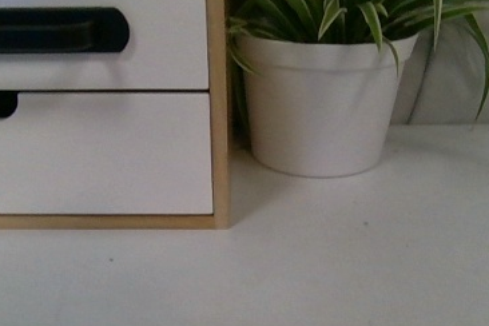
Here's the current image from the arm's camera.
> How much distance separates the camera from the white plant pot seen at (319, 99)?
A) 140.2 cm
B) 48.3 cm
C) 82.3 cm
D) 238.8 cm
B
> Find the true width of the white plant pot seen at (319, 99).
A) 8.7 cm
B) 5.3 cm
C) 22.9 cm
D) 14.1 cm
D
